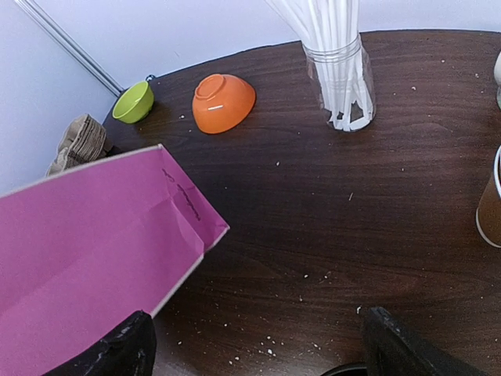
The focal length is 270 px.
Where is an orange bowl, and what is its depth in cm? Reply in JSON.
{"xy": [225, 98], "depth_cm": 40.0}
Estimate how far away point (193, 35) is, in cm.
53.2
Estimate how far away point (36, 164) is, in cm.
55.7
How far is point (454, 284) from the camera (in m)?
0.196
